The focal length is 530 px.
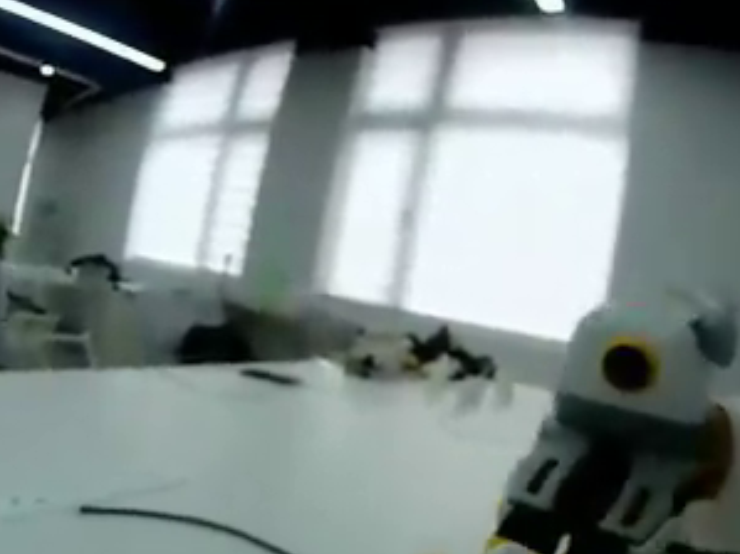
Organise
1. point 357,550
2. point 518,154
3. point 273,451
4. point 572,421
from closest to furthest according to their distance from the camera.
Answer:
point 572,421, point 357,550, point 273,451, point 518,154

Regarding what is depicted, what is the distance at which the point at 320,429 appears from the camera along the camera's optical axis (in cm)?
103.2

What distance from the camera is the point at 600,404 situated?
0.22m

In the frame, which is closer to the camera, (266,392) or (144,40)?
(266,392)

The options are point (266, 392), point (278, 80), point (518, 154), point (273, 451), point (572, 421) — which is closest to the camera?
point (572, 421)

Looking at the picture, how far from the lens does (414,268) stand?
2723 mm

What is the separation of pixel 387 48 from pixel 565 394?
309.1cm

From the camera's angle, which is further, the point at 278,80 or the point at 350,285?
the point at 278,80

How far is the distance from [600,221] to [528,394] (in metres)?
0.98

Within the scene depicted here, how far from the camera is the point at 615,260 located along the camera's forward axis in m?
2.20

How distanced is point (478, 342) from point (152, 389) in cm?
176.0

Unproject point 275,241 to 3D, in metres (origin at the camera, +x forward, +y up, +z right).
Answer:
(3.201, 0.224, -0.586)

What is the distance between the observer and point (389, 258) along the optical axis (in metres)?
2.80

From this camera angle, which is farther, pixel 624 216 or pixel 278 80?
pixel 278 80

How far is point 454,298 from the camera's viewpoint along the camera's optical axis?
2601mm

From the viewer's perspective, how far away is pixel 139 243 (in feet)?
12.73

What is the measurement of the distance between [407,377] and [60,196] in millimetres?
4584

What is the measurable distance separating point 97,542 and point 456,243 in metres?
2.33

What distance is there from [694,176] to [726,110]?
15.78 inches

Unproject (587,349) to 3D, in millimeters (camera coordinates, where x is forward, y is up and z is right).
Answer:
(223, -33, 99)

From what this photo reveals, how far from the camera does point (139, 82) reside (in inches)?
166.09

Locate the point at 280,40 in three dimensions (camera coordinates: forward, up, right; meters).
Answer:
(3.415, 1.656, -0.699)

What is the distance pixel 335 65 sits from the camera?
3142 mm
